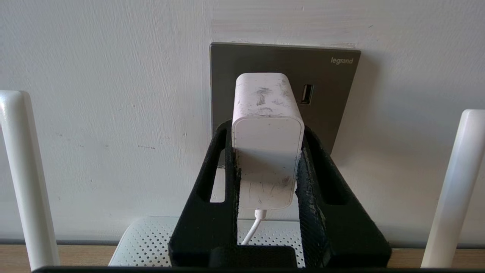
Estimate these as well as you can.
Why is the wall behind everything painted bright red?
The wall isn't red; it is a pale white or light grey.
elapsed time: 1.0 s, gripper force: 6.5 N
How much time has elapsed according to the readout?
1.0 s
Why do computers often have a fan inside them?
A fan moves air through the computer to keep its parts from overheating.
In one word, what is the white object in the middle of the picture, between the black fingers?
Adapter
Before I do anything, I need to know how wide the white adapter at (267, 151) is.
About 30 millimetres.
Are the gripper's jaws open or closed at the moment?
The jaws are closed around something they are holding.
the depth at the dark grey wall socket at (333, 87)?
About 157 millimetres.
